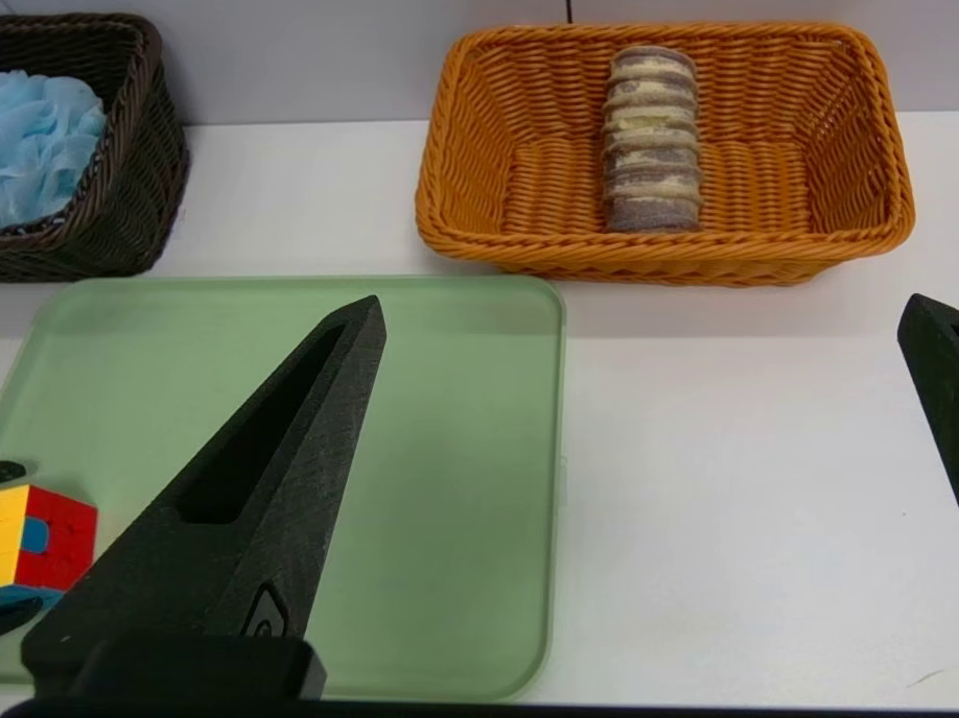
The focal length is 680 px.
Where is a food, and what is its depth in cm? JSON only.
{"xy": [651, 140], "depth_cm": 44.9}
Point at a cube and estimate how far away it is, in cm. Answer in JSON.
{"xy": [2, 540], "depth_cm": 35.7}
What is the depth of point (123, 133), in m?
0.439
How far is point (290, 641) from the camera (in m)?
0.058
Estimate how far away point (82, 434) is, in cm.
44.6
